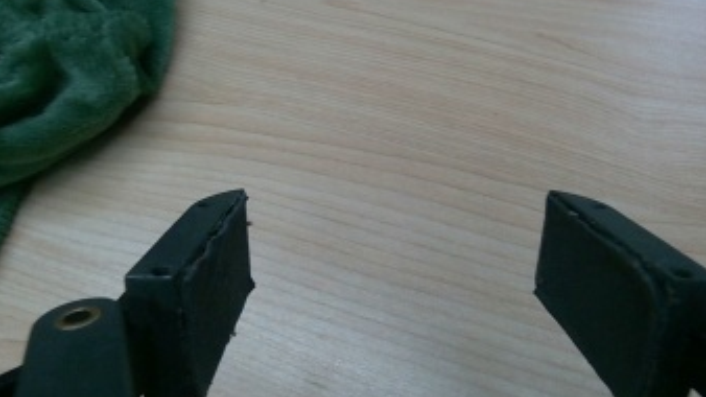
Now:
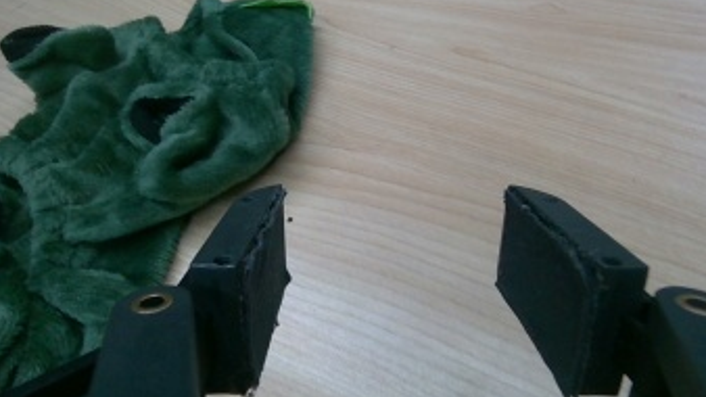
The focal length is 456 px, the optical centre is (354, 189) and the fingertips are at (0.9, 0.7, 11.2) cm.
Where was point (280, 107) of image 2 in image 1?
[123, 55]
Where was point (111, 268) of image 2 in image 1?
out of view
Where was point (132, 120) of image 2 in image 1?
out of view
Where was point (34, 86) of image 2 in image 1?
out of view
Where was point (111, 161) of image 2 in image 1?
out of view
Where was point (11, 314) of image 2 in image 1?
out of view
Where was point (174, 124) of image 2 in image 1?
out of view
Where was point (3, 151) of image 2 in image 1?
out of view
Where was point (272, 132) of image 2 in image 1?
[115, 82]
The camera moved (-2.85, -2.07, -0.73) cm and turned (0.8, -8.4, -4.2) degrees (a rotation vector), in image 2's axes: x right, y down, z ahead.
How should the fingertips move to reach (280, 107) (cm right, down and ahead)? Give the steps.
In image 1: (123, 55)
Lens distortion: small
With the camera's turn undone = (123, 55) rotated by (-0.8, 8.4, 4.2) degrees = (212, 56)
Parallax in x = 212 - 280 = -68 px
Pixels from centre = 212 - 354 = -142 px
Depth = (focal length * move right - pixels from centre * move ahead) / parallax = (456 * (-2.85) - (-142) * (-0.73)) / (-68) = (-1299.6 - 103.66) / (-68) = -1403.26 / (-68) = 20.6 cm
Right of the camera = (x - centre x) * depth / focal length = (280 - 354) * 20.6 / 456 = -3.3 cm
Down from the camera = (y - centre y) * depth / focal length = (107 - 189) * 20.6 / 456 = -3.7 cm
From the fingertips = (right, down, depth) - fingertips = (-3.3, -3.7, 20.6) - (0.9, 0.7, 11.2) = (-4.2, -4.4, 9.4) cm
Between the fingers? no
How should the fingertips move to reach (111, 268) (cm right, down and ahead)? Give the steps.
In image 1: out of view, so can't triangulate
Depth ~ 18.8 cm
Right of the camera = (x - centre x) * depth / focal length = (111 - 354) * 18.8 / 456 = -10.0 cm
Down from the camera = (y - centre y) * depth / focal length = (268 - 189) * 18.8 / 456 = 3.3 cm
From the fingertips = (right, down, depth) - fingertips = (-10.0, 3.3, 18.8) - (0.9, 0.7, 11.2) = (-10.9, 2.6, 7.6) cm
Between the fingers? no
